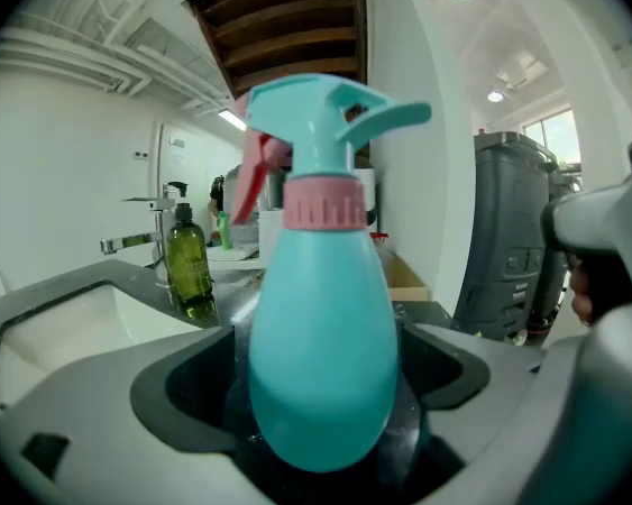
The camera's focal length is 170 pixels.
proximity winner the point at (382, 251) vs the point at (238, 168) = point at (382, 251)
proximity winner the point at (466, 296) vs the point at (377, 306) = point at (377, 306)
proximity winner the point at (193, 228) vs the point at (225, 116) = point at (193, 228)
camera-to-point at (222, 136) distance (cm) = 268.7
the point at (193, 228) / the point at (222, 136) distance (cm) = 370.5
